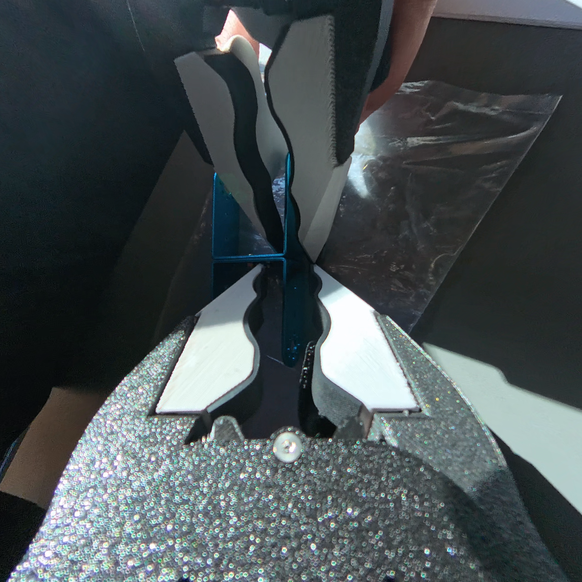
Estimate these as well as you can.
Q: From the camera's point of view, is the point at (294,418) or the point at (84,419) farther away?
A: point at (84,419)
Q: Measure how far the point at (496,258) and the point at (384,297) are from each other. [cm] No need to be exact. Leave out the unit.
A: 5
Q: Find the difference in distance from the camera, the point at (20,501) versus the point at (384,297). [cm] No need to be exact. Leave out the unit.
A: 11
Q: Judging from the image, how far is the point at (466,340) from the point at (84,419), in cm? No need to be exact. Leave out the unit.
A: 36
